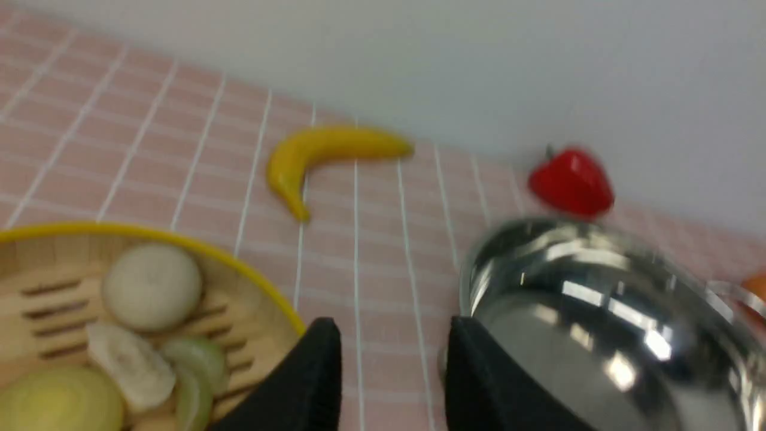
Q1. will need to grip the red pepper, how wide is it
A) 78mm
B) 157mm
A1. A

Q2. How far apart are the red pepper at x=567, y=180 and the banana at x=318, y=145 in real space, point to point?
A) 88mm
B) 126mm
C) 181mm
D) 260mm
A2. D

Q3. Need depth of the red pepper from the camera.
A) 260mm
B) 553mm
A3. B

